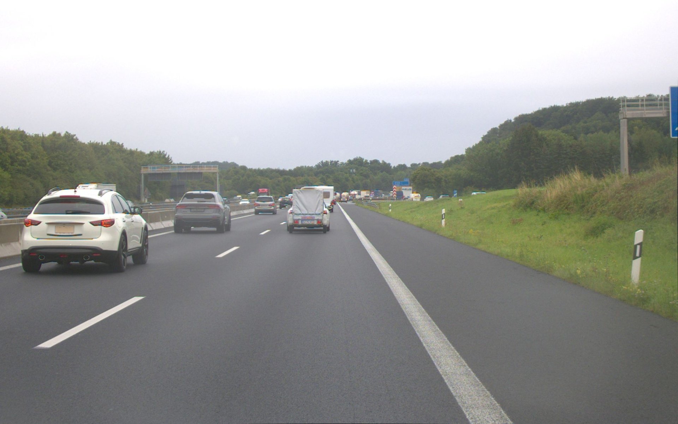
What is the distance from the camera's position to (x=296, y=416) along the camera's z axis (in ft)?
27.4

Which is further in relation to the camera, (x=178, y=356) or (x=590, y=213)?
(x=590, y=213)

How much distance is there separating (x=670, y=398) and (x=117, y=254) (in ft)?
48.1

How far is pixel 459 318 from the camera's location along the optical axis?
1521cm

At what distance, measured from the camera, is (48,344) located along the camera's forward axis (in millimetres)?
12396

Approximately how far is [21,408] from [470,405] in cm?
326

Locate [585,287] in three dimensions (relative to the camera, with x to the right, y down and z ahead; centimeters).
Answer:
(436, 138, 2120)

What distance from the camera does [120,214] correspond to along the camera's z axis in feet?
75.3

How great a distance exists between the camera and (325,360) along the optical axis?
37.0 ft

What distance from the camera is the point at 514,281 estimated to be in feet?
71.2

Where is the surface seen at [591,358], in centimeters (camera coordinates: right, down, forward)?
(241, 141, 1142)

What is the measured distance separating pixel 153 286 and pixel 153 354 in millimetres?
8403

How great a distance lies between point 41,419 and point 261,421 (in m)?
1.51

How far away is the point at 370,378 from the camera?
10.2m

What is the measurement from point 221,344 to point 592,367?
3.78 m

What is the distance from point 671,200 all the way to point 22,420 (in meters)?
28.3

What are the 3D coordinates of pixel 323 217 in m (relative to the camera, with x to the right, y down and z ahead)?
(-0.51, 0.39, 48.28)

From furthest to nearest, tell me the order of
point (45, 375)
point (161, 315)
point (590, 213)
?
point (590, 213), point (161, 315), point (45, 375)

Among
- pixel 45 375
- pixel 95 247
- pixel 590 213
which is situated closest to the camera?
pixel 45 375

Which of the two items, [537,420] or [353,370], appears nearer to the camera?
[537,420]

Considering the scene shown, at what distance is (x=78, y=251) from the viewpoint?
22.0m

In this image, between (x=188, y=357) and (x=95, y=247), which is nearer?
(x=188, y=357)

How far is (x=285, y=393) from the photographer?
30.4 feet
